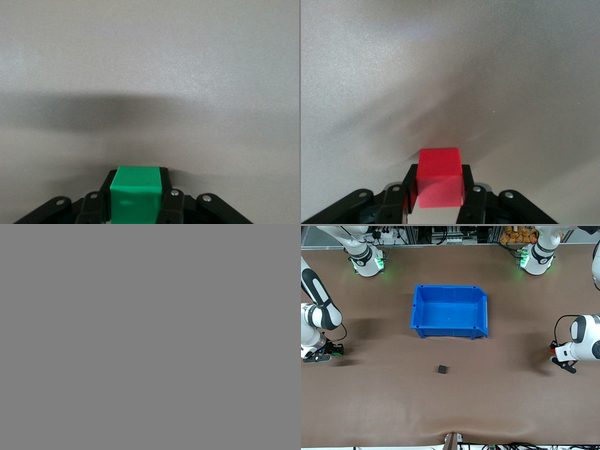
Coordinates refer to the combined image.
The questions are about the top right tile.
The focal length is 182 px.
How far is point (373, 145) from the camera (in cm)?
15.6
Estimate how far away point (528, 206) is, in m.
0.098
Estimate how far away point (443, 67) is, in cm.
13.4
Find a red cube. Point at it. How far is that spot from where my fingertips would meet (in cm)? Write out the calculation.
Where the fingertips would meet: at (440, 182), depth ≈ 16.4 cm
Red cube: at (440, 177), depth ≈ 13.9 cm
Ahead = object depth − fingertip depth = 13.9 − 16.4 = -2.5 cm
Right of the fingertips ≈ 0.2 cm
Down from the fingertips ≈ -1.4 cm
Total distance = √(ahead² + right² + down²) = √((-2.5)² + 0.2² + (-1.4)²) = 2.9 cm
